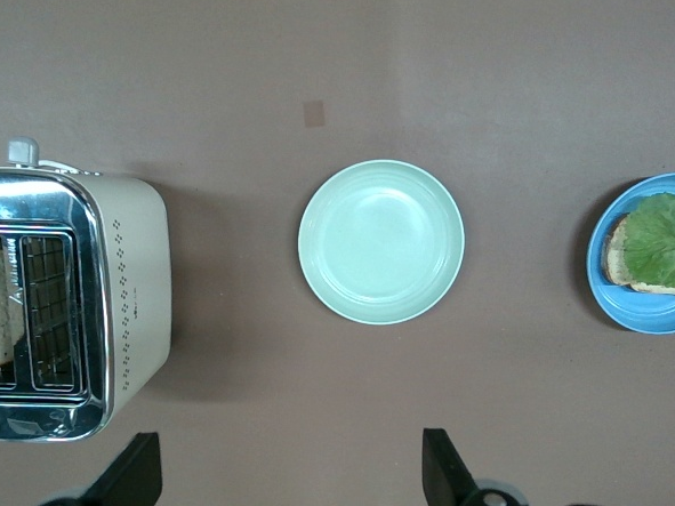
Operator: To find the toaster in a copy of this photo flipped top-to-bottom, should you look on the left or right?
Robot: left
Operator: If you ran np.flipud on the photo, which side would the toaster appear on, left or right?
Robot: left
